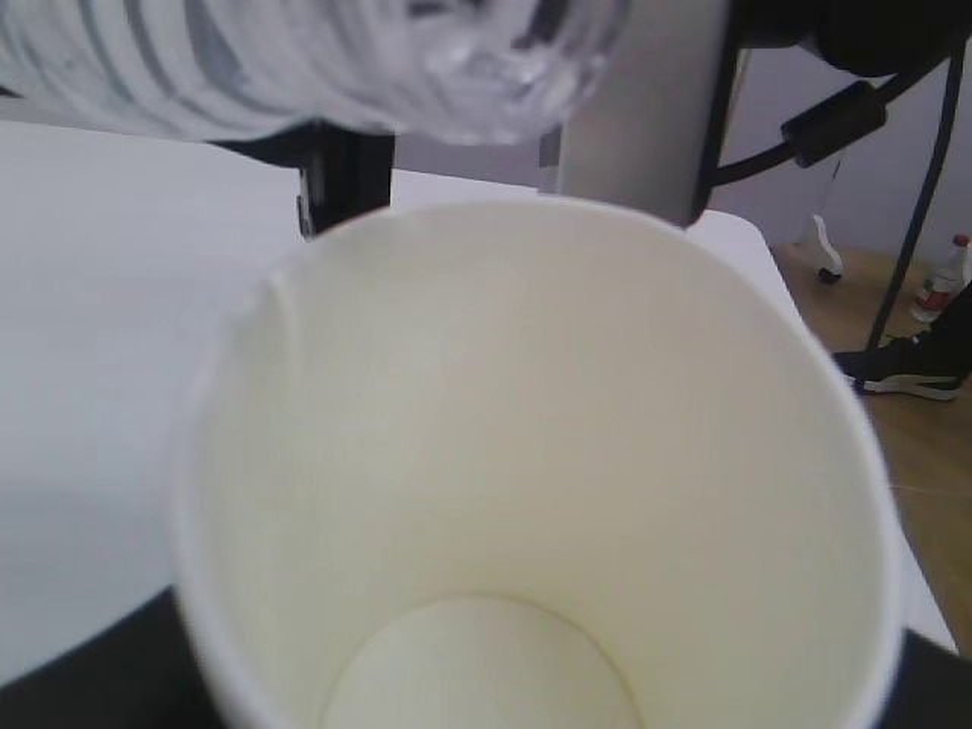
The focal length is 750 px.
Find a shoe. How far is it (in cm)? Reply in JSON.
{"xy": [908, 368], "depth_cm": 183.8}
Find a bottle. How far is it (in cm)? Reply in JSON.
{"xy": [946, 280], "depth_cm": 213.2}
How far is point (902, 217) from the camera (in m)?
2.291
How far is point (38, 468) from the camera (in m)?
0.285
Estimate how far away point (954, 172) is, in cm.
216.2
